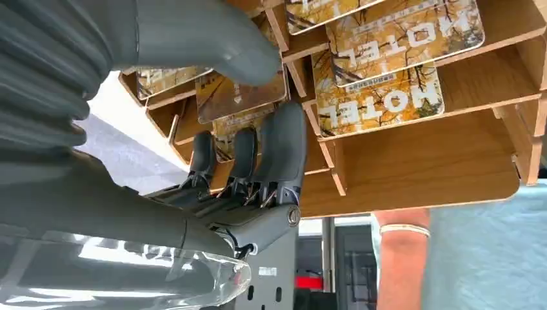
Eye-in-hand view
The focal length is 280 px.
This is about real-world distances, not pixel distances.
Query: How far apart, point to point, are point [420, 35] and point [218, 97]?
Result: 10.0cm
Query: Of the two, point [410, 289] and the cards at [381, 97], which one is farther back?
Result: point [410, 289]
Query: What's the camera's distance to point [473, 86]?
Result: 14.5cm
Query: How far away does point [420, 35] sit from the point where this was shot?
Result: 11.3cm
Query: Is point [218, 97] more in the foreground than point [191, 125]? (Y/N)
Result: Y
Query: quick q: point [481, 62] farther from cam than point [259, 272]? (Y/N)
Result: N
